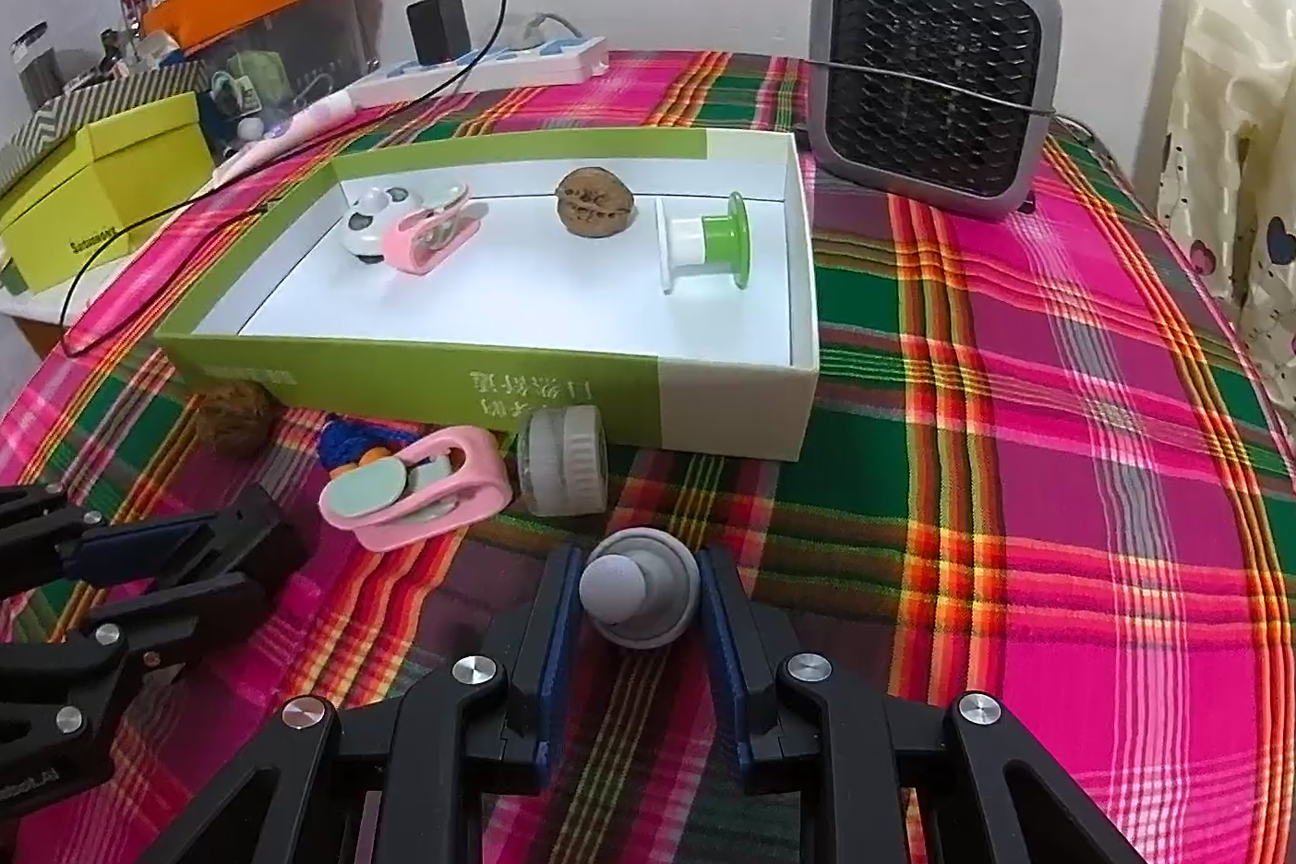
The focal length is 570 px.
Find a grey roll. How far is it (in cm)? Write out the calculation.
Location: (561, 460)
Endpoints: (556, 407), (564, 516)
Size in the image = sqrt((564 - 556)^2 + (516 - 407)^2) = 109 px
Real size: about 2.6 cm
Depth = focal length * real size / size in the image = 570 * 2.6 / 109 = 13.6 cm
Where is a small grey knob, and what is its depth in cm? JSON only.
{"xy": [638, 598], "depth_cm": 9.9}
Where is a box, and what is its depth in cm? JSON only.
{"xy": [546, 390], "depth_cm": 14.6}
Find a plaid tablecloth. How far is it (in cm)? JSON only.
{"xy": [1053, 492], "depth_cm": 13.4}
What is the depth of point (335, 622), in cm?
12.9
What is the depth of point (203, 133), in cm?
39.4
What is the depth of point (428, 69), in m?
0.415
